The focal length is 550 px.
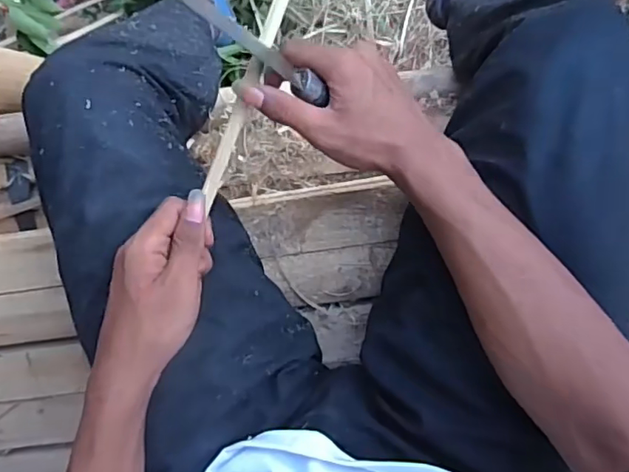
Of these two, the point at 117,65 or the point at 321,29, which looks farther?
the point at 321,29

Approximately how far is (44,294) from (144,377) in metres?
0.224

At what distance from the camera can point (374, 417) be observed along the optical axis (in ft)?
1.399

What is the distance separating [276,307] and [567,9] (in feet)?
1.026

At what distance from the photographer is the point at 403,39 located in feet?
3.573

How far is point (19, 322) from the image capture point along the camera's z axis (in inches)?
20.79

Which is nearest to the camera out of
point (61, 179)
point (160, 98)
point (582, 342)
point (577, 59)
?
point (582, 342)

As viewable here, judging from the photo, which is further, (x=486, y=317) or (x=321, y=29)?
(x=321, y=29)

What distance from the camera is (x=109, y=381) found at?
0.346 metres

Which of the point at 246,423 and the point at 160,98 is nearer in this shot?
the point at 246,423

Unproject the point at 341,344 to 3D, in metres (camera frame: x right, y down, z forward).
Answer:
(0.025, 0.101, 0.522)

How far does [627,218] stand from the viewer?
1.257ft

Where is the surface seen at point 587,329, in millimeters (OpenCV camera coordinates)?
(165, 56, 332)

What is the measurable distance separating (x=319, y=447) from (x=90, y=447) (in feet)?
0.486

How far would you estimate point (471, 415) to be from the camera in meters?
0.409

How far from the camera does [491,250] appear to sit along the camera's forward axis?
348mm

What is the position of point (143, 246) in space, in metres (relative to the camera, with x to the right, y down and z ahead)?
(-0.112, 0.006, 0.358)

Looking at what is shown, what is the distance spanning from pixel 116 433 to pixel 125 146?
0.661ft

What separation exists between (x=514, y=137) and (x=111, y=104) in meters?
0.298

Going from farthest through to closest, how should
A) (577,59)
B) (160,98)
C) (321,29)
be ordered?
1. (321,29)
2. (160,98)
3. (577,59)

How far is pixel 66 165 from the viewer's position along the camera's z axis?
0.401 meters

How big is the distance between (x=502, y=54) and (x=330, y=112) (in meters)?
0.145

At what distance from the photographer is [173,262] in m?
0.358
